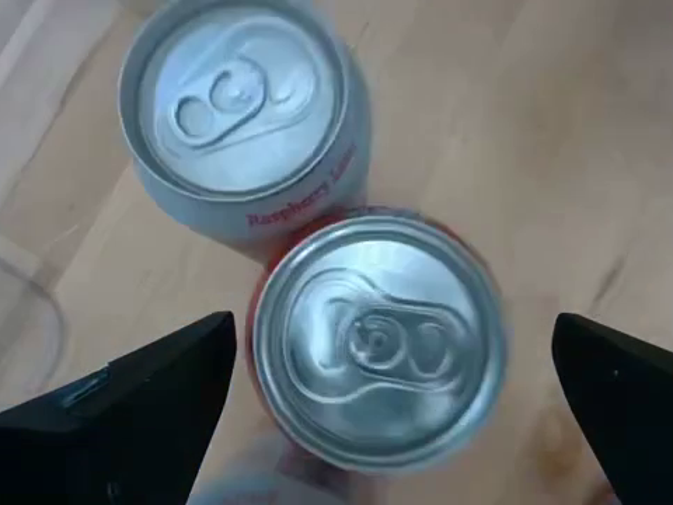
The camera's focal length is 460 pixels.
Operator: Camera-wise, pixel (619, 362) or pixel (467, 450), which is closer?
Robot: pixel (619, 362)
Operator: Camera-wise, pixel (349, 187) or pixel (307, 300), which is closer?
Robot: pixel (307, 300)
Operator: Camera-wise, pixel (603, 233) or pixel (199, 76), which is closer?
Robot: pixel (199, 76)
